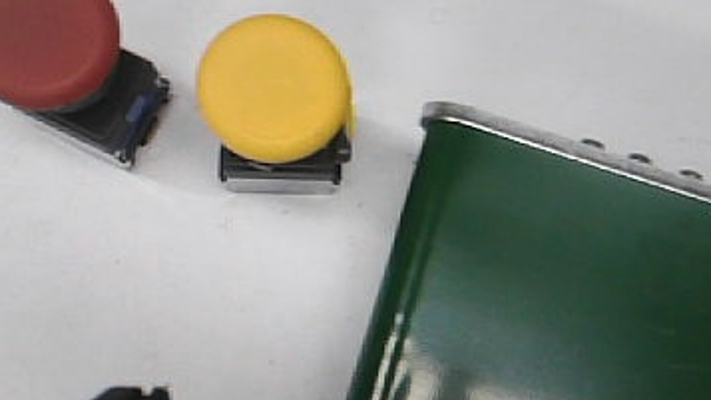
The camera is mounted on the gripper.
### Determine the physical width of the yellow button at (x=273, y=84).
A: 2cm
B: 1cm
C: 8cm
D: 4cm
D

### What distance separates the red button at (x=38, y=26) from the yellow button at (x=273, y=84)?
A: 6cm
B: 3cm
A

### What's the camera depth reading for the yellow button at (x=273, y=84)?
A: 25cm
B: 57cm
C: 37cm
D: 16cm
A

